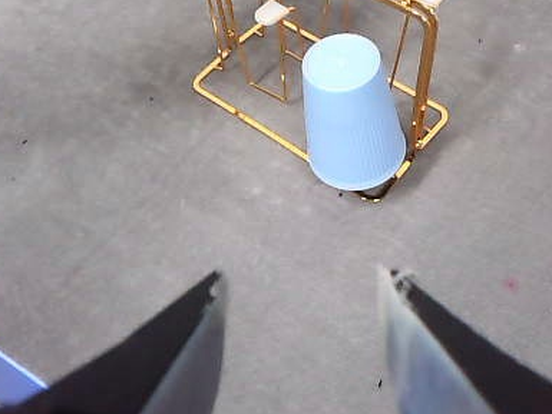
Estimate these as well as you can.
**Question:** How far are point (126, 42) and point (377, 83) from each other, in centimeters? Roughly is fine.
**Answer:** 33 centimetres

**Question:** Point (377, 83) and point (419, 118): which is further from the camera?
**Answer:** point (419, 118)

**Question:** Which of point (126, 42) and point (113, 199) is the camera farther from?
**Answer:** point (126, 42)

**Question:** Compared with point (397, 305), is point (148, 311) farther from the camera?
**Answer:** yes

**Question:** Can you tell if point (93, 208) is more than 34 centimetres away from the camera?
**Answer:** yes

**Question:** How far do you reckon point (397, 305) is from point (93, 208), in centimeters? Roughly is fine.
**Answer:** 49 centimetres

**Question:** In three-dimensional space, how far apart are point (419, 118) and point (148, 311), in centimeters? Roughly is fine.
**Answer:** 27 centimetres

